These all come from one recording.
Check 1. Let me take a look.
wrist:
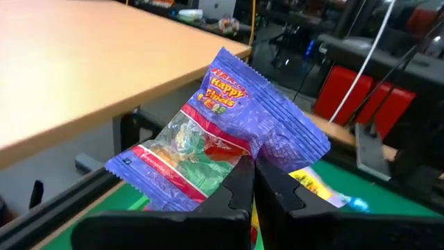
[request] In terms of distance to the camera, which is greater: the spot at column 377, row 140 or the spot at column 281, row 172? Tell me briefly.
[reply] The spot at column 377, row 140 is the farther one.
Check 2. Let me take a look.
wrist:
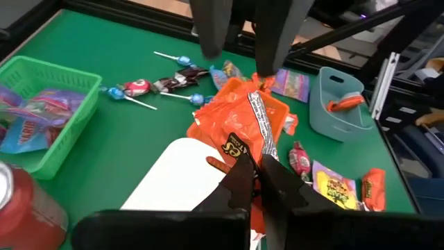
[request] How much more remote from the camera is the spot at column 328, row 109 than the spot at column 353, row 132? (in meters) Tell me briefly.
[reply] Around 0.078 m, I think.
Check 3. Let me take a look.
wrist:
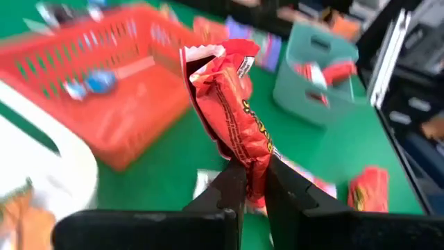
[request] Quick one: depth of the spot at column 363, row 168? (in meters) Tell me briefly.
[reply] 0.263 m or so.
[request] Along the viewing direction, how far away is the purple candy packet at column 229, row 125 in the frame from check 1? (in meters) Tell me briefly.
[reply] Close to 0.108 m.
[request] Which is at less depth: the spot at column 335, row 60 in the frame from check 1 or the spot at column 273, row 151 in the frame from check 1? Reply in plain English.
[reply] Going with the spot at column 273, row 151 in the frame from check 1.
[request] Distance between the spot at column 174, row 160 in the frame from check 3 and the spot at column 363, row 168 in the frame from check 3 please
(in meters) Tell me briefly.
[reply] Straight line: 0.219 m.
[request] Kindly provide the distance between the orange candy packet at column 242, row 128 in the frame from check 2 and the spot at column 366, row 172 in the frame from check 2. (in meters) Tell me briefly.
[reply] ~0.401 m
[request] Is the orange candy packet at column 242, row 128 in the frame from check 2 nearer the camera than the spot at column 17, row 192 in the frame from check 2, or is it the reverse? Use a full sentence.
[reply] The orange candy packet at column 242, row 128 in the frame from check 2 is closest.
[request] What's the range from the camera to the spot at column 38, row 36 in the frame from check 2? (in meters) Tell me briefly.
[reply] About 0.404 m.
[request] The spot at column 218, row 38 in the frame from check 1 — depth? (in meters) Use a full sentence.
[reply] The camera is 0.893 m from the spot at column 218, row 38 in the frame from check 1.
